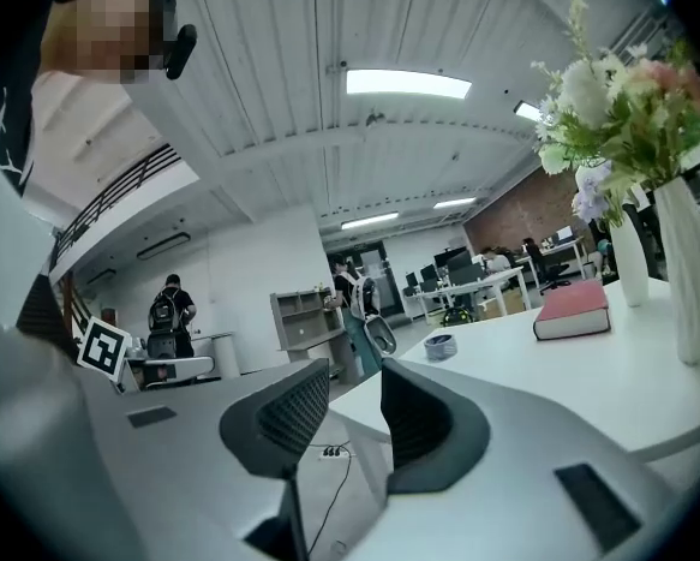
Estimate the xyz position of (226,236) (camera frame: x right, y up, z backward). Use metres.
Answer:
(-2.153, 0.754, -2.751)

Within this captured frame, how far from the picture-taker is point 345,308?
1994mm

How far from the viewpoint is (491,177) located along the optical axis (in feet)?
11.127

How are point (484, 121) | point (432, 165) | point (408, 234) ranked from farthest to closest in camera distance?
point (408, 234) → point (432, 165) → point (484, 121)

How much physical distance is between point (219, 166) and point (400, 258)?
13.766 feet

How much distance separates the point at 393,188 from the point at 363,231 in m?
1.311

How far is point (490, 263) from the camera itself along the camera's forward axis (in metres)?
2.651

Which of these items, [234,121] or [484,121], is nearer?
[234,121]

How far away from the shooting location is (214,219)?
8.321 ft

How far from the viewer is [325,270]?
2799 mm

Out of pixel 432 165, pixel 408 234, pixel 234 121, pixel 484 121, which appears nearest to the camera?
pixel 234 121

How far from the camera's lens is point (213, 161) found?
141.8 centimetres

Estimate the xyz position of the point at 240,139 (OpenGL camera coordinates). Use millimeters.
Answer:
(-1175, 1491, -1458)

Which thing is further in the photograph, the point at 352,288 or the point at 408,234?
the point at 408,234

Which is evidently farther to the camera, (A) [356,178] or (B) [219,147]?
(A) [356,178]

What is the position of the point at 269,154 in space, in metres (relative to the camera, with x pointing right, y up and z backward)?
(-0.887, 1.376, -1.643)

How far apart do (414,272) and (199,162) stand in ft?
15.374

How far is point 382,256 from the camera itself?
4.687 m

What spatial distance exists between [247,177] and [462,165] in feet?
12.367

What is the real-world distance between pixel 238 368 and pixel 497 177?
6.763m

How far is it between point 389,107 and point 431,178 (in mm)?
2044

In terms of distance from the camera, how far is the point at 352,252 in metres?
4.632

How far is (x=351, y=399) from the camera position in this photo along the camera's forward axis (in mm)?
416
